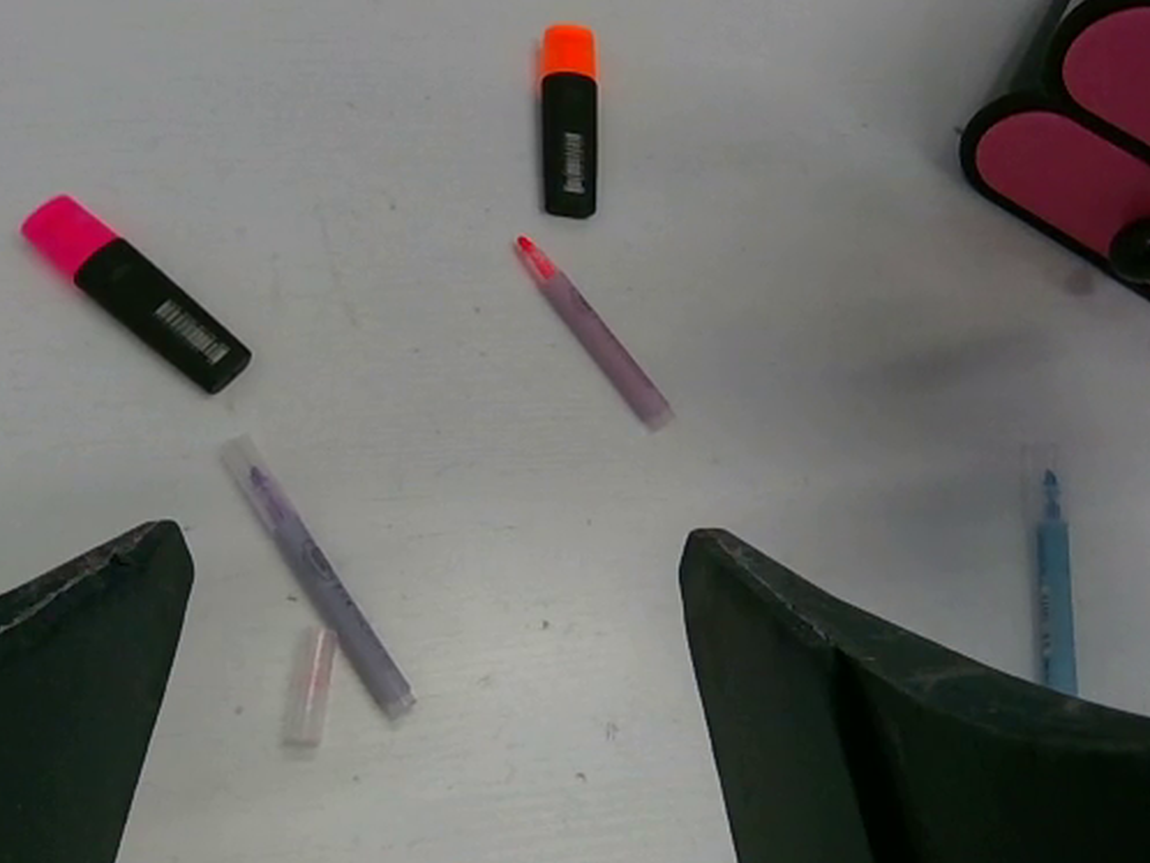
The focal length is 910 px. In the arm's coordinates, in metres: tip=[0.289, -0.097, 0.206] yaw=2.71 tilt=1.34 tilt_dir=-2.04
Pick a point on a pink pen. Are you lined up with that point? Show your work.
Pink pen: at (626, 377)
Spot straight below the gripper: (356, 725)
Error right in the image ≈ 0.104 m
Error up in the image ≈ 0.144 m
Image right, in the arm's axes = (cos(yaw), sin(yaw)) = (cos(2.71), sin(2.71)) = (-0.908, 0.418)
Image up, in the arm's axes = (-sin(yaw), cos(yaw)) = (-0.418, -0.908)
Move = error right · image right + error up · image up = 0.104 · (-0.908, 0.418) + 0.144 · (-0.418, -0.908) = (-0.155, -0.087) m
Goal = tip + move = (0.289, -0.097) + (-0.155, -0.087) = (0.134, -0.184) m
Length of the move = √((-0.155)² + (-0.087)²) = 0.178 m
Lined up (within 0.02 m)? 0.178 ≥ 0.02, so no
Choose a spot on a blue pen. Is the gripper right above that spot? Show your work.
Blue pen: at (1051, 534)
Spot straight below the gripper: (356, 725)
Error right in the image ≈ 0.293 m
Error up in the image ≈ 0.086 m
Image right, in the arm's axes = (cos(yaw), sin(yaw)) = (cos(2.71), sin(2.71)) = (-0.908, 0.418)
Image up, in the arm's axes = (-sin(yaw), cos(yaw)) = (-0.418, -0.908)
Move = error right · image right + error up · image up = 0.293 · (-0.908, 0.418) + 0.086 · (-0.418, -0.908) = (-0.302, 0.044) m
Goal = tip + move = (0.289, -0.097) + (-0.302, 0.044) = (-0.013, -0.053) m
Length of the move = √((-0.302)² + 0.044²) = 0.305 m
Lined up (within 0.02 m)? 0.305 ≥ 0.02, so no
